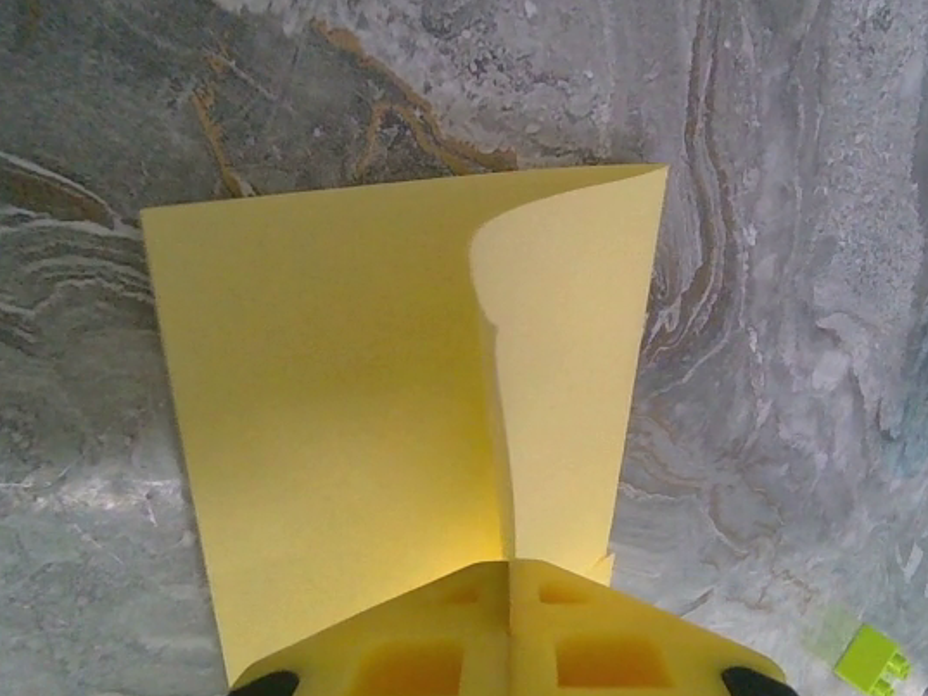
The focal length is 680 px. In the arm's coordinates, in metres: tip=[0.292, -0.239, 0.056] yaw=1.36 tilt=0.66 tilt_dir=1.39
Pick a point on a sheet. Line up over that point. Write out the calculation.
Sheet: at (367, 396)
Spot straight below the gripper: (372, 470)
Offset right in the picture ≈ 0.001 m
Offset up in the picture ≈ 0.016 m
Picture right, in the arm's axes = (cos(yaw), sin(yaw)) = (cos(1.36), sin(1.36)) = (0.209, 0.978)
Picture up, in the arm's axes = (-sin(yaw), cos(yaw)) = (-0.978, 0.209)
Move = offset right · picture right + offset up · picture up = 0.001 · (0.209, 0.978) + 0.016 · (-0.978, 0.209) = (-0.015, 0.004) m
Goal = tip + move = (0.292, -0.239) + (-0.015, 0.004) = (0.277, -0.235) m
Distance to move = √((-0.015)² + 0.004²) = 0.016 m
Lined up before moving (within 0.02 m)? 0.016 < 0.02, so yes
